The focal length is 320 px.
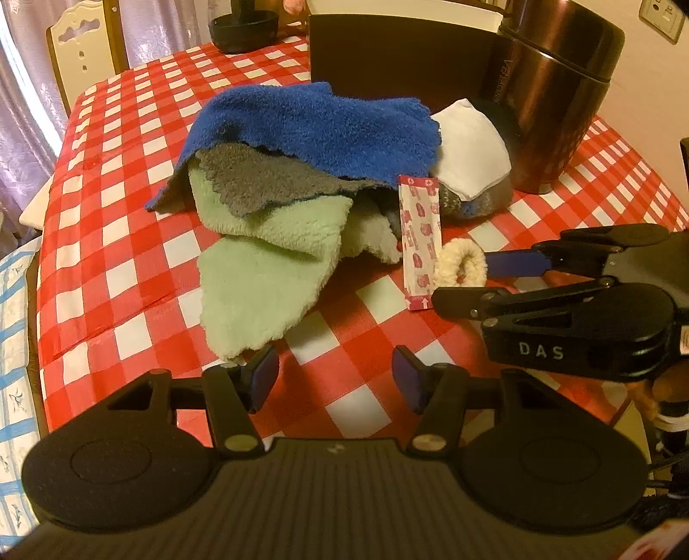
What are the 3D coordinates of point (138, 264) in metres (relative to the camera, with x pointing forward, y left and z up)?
(0.218, 0.154, 0.007)

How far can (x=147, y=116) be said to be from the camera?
1.101ft

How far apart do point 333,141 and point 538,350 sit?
0.592 feet

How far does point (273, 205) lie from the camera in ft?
0.53

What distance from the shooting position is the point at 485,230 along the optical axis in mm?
247

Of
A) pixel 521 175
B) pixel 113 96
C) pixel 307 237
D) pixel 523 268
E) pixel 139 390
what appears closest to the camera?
pixel 139 390

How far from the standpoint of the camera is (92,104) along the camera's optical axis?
1.223ft

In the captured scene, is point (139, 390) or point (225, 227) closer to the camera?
point (139, 390)

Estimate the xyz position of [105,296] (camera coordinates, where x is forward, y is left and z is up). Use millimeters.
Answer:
(201, 177, -18)

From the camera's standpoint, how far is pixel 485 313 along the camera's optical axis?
0.15 meters

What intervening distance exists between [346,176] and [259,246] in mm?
80

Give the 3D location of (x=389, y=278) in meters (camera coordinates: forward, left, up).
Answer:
(0.219, -0.037, -0.004)

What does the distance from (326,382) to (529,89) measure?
268mm

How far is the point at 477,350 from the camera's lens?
0.19 meters

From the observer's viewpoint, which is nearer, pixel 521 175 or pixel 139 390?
pixel 139 390

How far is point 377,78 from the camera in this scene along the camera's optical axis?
29.0 centimetres

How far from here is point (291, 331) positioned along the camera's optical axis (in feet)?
0.64

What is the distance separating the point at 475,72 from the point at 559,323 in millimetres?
303

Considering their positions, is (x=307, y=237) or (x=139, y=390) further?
(x=307, y=237)

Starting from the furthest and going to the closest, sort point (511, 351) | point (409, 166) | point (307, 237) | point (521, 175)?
point (521, 175)
point (409, 166)
point (307, 237)
point (511, 351)

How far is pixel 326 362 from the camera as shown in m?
0.19

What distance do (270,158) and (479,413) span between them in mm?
222

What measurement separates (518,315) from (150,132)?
0.40 metres
